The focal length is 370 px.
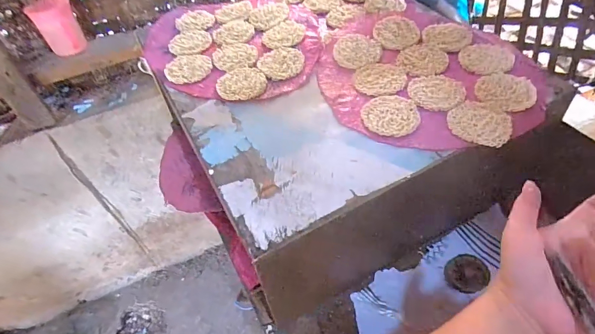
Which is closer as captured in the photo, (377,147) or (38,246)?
(377,147)

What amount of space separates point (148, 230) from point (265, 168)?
954mm

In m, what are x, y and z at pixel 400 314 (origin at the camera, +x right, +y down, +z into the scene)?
(0.161, 0.231, 0.579)

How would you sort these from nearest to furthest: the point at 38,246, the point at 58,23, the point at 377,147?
1. the point at 377,147
2. the point at 58,23
3. the point at 38,246

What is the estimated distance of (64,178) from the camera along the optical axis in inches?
39.43

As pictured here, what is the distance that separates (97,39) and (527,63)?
92.9cm

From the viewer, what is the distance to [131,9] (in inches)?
36.55

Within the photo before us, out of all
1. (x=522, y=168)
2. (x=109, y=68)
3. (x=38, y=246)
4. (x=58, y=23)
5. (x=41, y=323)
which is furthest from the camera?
(x=41, y=323)

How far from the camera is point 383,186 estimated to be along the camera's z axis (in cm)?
45.8

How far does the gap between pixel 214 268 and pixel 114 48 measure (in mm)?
890

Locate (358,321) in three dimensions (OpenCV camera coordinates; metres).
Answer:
(0.096, 0.241, 0.578)

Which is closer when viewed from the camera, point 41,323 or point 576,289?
point 576,289

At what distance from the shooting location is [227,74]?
615 millimetres

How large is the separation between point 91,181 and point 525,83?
104.0 cm

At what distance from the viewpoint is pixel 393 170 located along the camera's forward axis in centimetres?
47.0

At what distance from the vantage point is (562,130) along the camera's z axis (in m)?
0.570

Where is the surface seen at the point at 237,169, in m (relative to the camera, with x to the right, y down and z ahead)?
(-0.079, 0.003, 0.488)

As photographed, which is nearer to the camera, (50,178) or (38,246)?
(50,178)

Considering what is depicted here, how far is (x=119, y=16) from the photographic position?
3.021ft

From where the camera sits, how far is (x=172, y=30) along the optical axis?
0.749 m

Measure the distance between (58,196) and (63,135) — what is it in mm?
224

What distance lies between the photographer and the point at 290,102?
576mm

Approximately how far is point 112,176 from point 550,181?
1044 mm
